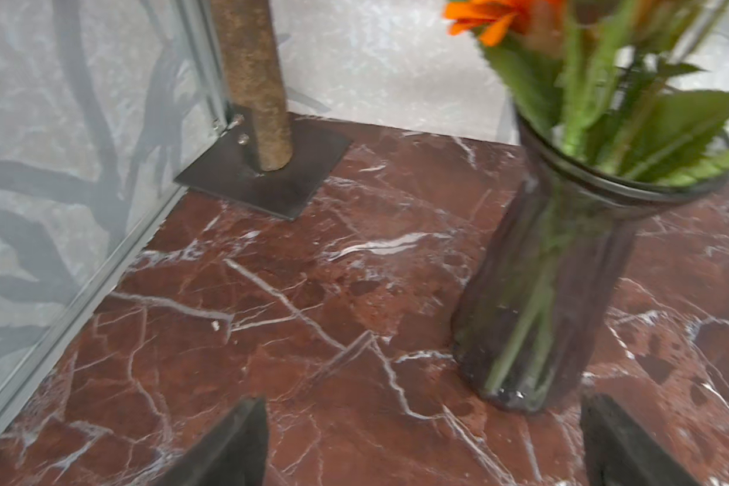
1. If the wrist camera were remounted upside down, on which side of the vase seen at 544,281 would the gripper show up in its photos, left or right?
Right.
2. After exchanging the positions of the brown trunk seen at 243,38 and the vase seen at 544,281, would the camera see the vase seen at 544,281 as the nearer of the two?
No.
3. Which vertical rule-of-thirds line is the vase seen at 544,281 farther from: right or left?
Left.
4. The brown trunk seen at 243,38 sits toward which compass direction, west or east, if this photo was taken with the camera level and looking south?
East.
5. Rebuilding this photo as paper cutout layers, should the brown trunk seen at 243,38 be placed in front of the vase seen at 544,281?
No.
